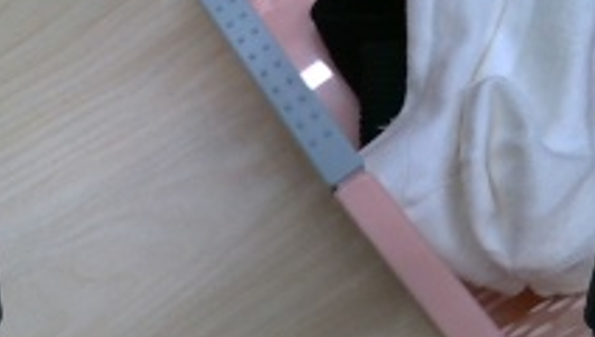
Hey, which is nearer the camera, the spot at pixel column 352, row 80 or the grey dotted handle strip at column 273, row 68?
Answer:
The grey dotted handle strip at column 273, row 68 is closest.
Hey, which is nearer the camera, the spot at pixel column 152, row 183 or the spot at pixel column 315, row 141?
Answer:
The spot at pixel column 315, row 141 is closest.
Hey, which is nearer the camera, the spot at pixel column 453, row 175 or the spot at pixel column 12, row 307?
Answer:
The spot at pixel column 453, row 175 is closest.
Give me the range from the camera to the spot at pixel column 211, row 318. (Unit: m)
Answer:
Looks like 0.227 m.
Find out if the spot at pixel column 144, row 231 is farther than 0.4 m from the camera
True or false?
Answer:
false
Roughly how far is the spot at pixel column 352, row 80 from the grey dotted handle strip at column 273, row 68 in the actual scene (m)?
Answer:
Somewhere around 0.085 m.
